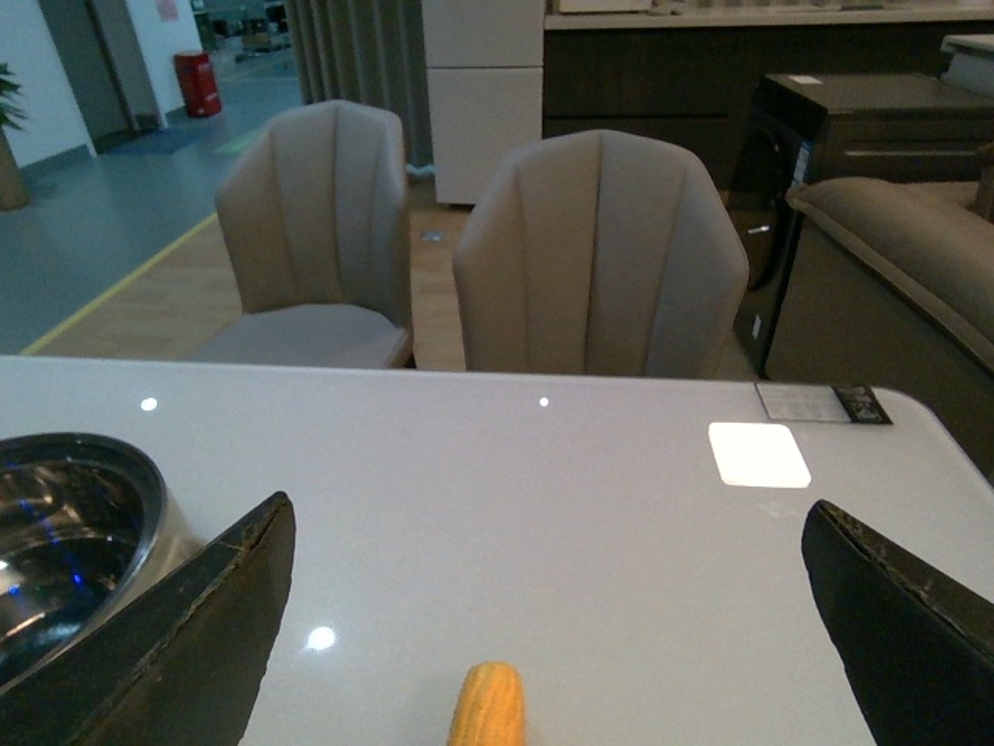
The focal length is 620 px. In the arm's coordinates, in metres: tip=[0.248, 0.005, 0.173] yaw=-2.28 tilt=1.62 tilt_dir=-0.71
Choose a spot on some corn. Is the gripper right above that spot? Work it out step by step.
Corn: pixel (488, 718)
Going straight down, the gripper lands: below the image
Gap right in the image ≈ -0.021 m
Gap up in the image ≈ 0.149 m
Image right, in the arm's axes = (cos(yaw), sin(yaw)) = (cos(-2.28), sin(-2.28)) = (-0.651, -0.759)
Image up, in the arm's axes = (-sin(yaw), cos(yaw)) = (0.759, -0.651)
Move = gap right × image right + gap up × image up = -0.021 × (-0.651, -0.759) + 0.149 × (0.759, -0.651) = (0.127, -0.081) m
Goal = tip + move = (0.248, 0.005) + (0.127, -0.081) = (0.375, -0.076) m
Distance to move = √(0.127² + (-0.081)²) = 0.151 m
Lined up (within 0.02 m)? 0.151 ≥ 0.02, so no
